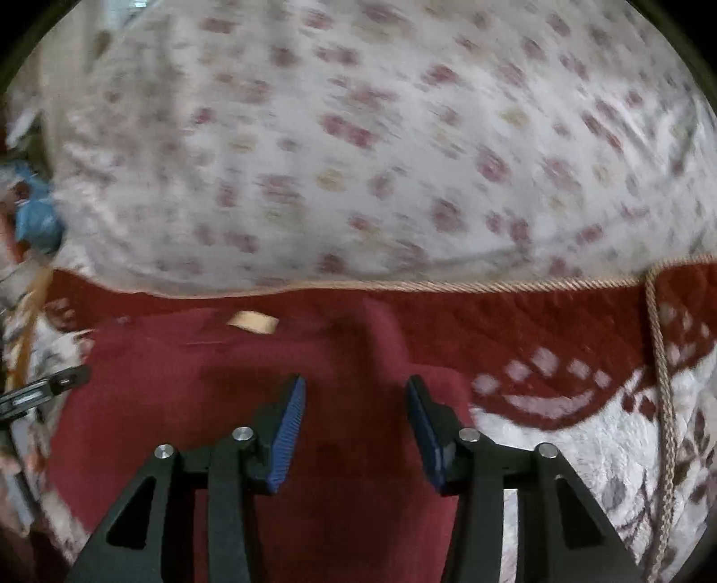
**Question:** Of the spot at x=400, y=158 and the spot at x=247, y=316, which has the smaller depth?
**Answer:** the spot at x=400, y=158

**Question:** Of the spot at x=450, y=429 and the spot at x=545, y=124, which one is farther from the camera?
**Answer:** the spot at x=545, y=124

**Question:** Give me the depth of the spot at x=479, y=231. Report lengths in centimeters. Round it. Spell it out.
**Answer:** twenty-one centimetres

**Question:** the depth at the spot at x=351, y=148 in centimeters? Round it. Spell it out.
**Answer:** twenty-one centimetres

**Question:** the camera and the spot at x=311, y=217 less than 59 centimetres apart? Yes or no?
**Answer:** yes

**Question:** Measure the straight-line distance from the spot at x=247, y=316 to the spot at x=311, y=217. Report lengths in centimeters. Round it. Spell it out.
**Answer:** eleven centimetres

